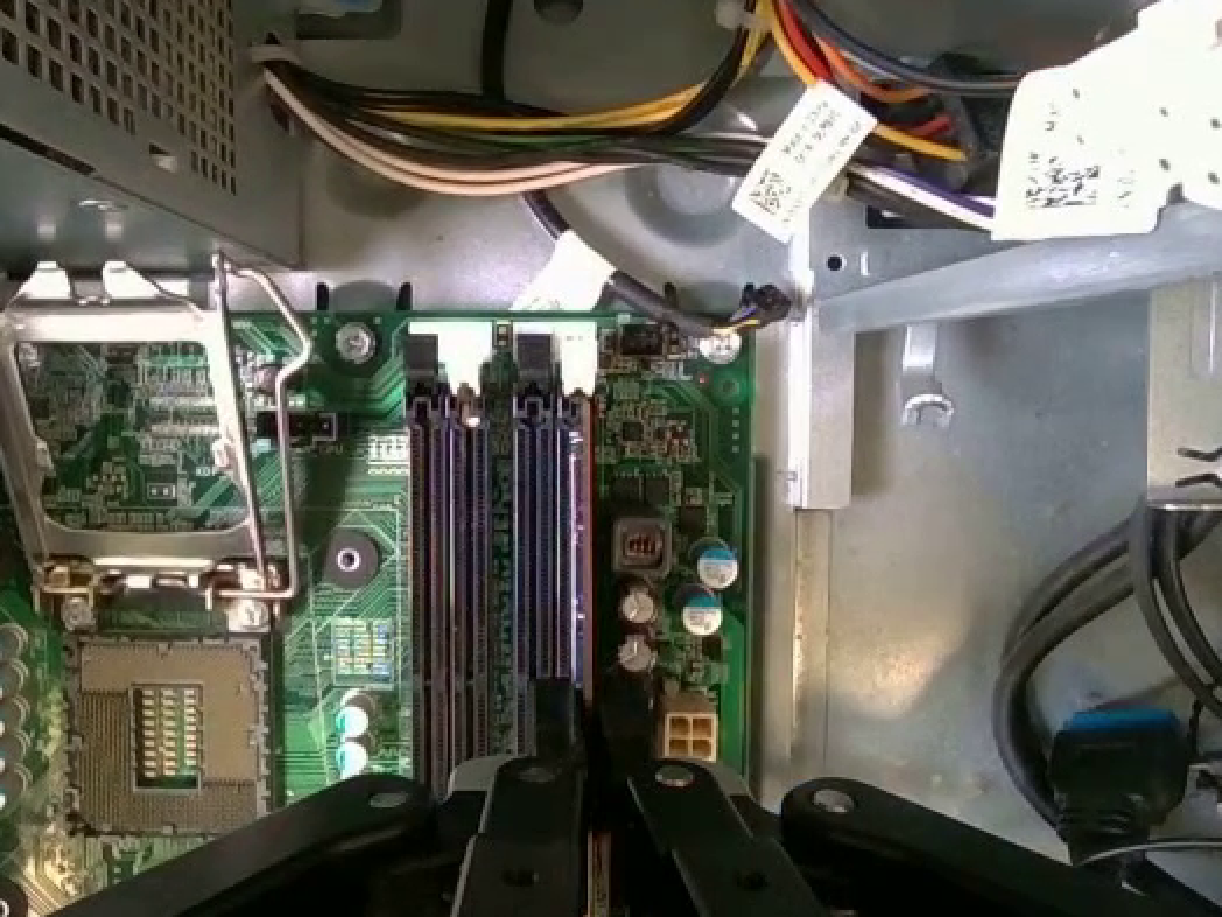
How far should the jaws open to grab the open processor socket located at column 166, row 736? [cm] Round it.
About 4 cm
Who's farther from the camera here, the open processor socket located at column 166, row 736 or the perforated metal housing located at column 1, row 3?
The open processor socket
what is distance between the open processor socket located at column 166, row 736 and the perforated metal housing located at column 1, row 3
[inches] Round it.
About 6 in
